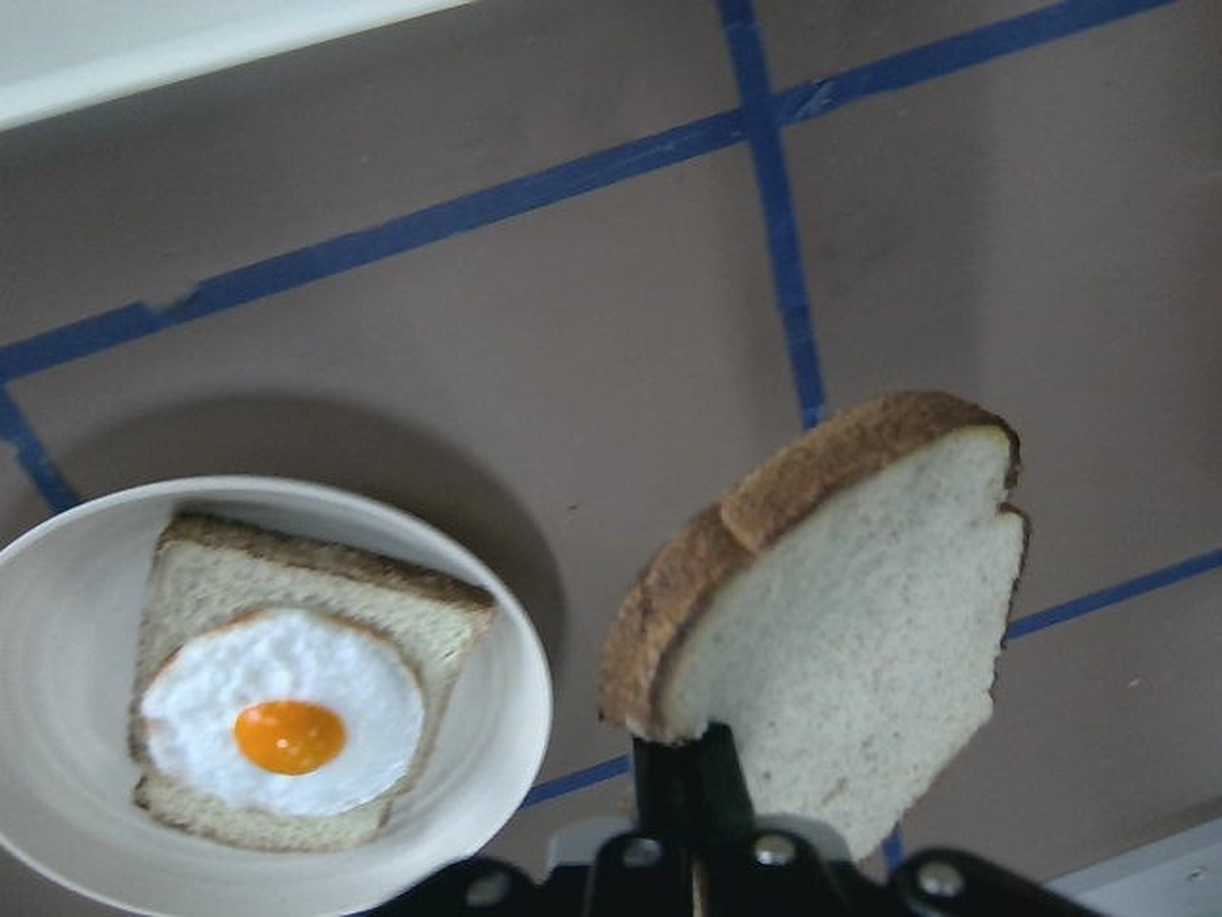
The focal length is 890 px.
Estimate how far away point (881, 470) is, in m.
0.155
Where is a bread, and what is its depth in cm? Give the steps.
Location: (218, 568)
Edge pixels: (139, 658), (435, 732)
Apparent size = √((435 − 139)² + (732 − 658)²) = 305 px
Physical size ≈ 10.2 cm
Distance from the camera = focal length × physical size ÷ apparent size = 890 × 10.2 ÷ 305 = 29.8 cm
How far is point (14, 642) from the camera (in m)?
0.290
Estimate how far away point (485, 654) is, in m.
0.324
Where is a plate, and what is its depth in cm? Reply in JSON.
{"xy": [73, 574], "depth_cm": 28.5}
